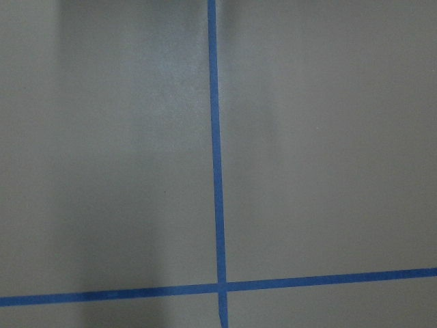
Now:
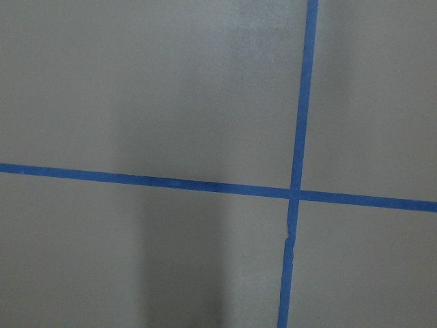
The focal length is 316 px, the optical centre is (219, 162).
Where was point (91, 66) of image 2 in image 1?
[26, 196]
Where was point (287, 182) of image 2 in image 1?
[214, 276]
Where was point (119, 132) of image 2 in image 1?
[56, 253]
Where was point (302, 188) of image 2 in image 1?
[227, 280]
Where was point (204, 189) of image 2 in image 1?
[141, 296]
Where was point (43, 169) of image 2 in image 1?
out of view
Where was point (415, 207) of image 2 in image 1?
[321, 282]
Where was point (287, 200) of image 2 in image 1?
[216, 294]
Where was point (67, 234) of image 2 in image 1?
out of view
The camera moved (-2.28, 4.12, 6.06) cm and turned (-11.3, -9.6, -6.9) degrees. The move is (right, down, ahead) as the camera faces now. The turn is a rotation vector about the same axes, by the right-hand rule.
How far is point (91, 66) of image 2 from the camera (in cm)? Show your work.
Same point in image 1: (26, 196)
Lens distortion: small
Corrected for the turn = (26, 196) rotated by (11.3, 9.6, 6.9) degrees = (93, 115)
Parallax in y = 115 − 66 = 49 px
Pixels from centre = 115 − 162 = -47 px
Depth = (focal length × move down − pixels from centre × move ahead) ÷ parallax = (316 × 4.12 − (-47) × 6.06) ÷ 49 = (1301.92 − (-284.82)) ÷ 49 = 1586.74 ÷ 49 = 32.4 cm
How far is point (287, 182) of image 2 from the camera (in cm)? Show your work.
Same point in image 1: (214, 276)
Lens distortion: small
Corrected for the turn = (214, 276) rotated by (11.3, 9.6, 6.9) degrees = (257, 212)
Parallax in x = 257 − 287 = -30 px
Pixels from centre = 257 − 219 = 38 px
Depth = (focal length × move right − pixels from centre × move ahead) ÷ parallax = (316 × (-2.28) − 38 × 6.06) ÷ (-30) = (-720.48 − 230.28) ÷ (-30) = -950.76 ÷ (-30) = 31.7 cm
